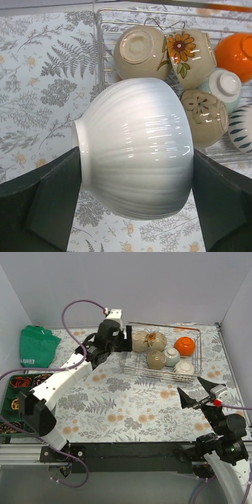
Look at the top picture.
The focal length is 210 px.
Q: The white ribbed bowl at column 134, row 147 — how wide is it in reality? (in centimeters)
A: 7.3 centimeters
